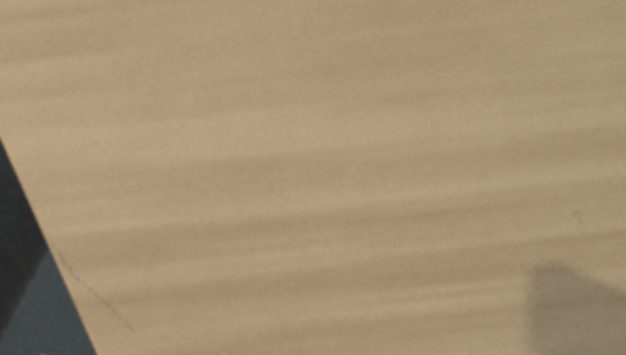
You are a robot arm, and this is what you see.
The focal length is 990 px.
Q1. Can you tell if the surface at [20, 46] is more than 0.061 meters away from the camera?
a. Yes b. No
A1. a

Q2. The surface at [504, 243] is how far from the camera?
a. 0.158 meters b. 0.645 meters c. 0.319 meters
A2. a

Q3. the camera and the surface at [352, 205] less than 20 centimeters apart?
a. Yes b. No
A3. a

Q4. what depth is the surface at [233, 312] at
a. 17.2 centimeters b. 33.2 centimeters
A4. a

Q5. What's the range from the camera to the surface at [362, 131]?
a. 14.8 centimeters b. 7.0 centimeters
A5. a

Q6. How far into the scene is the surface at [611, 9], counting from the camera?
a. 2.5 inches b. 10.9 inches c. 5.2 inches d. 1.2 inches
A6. c

